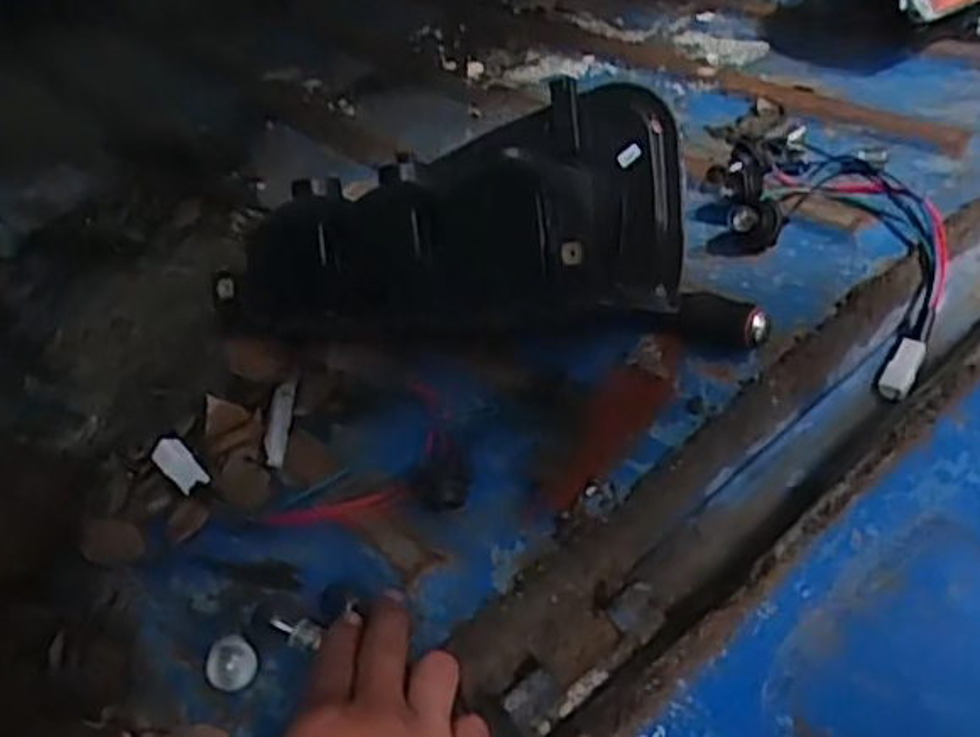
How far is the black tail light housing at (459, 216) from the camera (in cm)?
66.8
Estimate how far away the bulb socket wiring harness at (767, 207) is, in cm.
68.4
